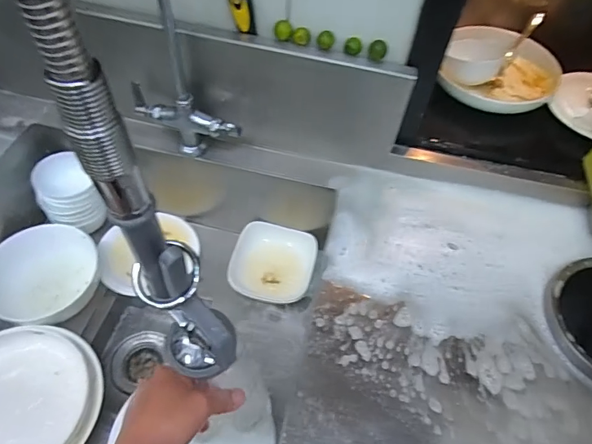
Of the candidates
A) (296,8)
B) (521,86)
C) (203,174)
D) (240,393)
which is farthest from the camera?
(203,174)

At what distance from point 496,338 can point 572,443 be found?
143mm

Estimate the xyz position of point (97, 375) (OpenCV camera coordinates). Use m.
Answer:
(-0.302, 0.233, 0.681)

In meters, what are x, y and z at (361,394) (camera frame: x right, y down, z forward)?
(0.082, 0.214, 0.557)

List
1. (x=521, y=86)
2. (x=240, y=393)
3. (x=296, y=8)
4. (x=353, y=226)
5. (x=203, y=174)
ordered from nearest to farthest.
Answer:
(x=240, y=393) → (x=296, y=8) → (x=353, y=226) → (x=521, y=86) → (x=203, y=174)

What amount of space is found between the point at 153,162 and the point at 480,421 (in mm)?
703

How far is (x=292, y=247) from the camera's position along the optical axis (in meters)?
0.85

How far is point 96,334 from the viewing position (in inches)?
31.50

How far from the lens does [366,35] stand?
2.112ft

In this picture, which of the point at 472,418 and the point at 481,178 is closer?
the point at 472,418

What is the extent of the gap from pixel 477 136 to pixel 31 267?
0.81 m

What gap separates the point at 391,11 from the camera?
2.037 ft

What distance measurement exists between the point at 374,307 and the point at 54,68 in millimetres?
531

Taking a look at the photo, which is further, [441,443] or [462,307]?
[462,307]

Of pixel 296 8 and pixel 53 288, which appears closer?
pixel 296 8

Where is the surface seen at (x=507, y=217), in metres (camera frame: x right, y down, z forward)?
(0.341, -0.008, 0.723)

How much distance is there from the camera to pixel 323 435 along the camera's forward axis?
521 millimetres

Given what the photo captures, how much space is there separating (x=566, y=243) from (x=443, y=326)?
24.8 cm

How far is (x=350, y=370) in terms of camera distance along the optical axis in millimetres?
574

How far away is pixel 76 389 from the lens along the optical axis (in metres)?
0.71

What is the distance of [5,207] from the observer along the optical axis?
0.79m

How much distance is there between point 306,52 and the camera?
664mm

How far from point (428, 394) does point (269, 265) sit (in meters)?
0.38
